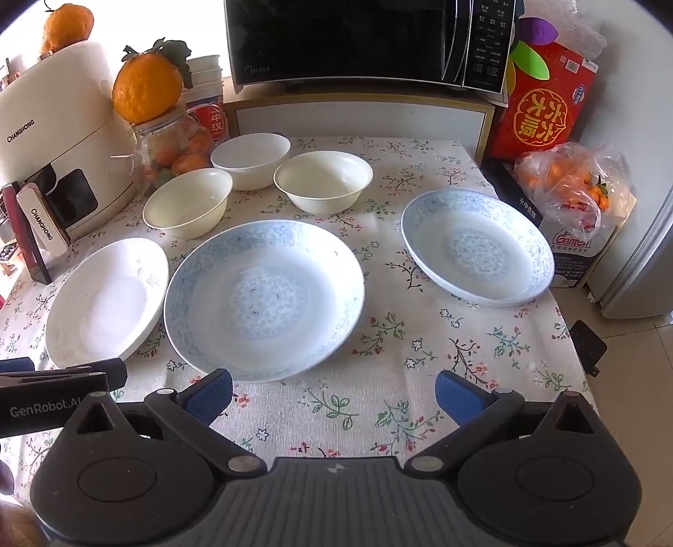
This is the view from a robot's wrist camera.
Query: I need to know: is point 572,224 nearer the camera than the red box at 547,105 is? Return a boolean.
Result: True
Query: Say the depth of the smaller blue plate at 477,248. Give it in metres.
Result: 0.29 m.
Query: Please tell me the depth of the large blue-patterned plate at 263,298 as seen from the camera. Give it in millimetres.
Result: 247 mm.
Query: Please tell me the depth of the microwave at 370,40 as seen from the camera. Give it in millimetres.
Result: 316 mm.
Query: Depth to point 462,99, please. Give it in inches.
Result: 16 in.
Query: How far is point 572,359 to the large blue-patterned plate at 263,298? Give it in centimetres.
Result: 27 cm.
